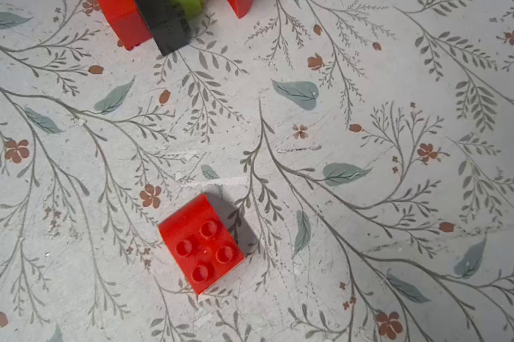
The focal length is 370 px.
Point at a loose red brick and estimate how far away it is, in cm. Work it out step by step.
Location: (201, 244)
Endpoints: (178, 210), (221, 276)
Size in the image = √((221 - 178)² + (276 - 210)²) = 79 px
Physical size ≈ 4.4 cm
Depth = focal length × physical size / size in the image = 370 × 4.4 / 79 = 20.6 cm
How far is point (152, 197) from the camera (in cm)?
23.4
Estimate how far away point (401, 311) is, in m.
0.229
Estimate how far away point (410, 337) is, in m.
0.226
